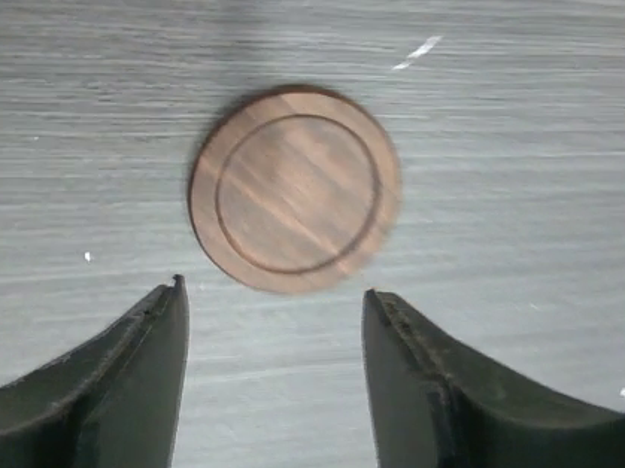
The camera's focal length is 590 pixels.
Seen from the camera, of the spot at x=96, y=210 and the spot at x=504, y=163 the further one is the spot at x=504, y=163.
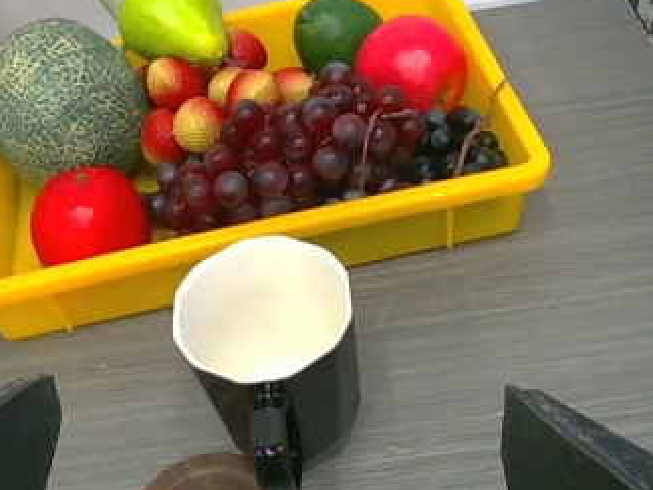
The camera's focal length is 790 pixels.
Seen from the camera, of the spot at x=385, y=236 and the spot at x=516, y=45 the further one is the spot at x=516, y=45.
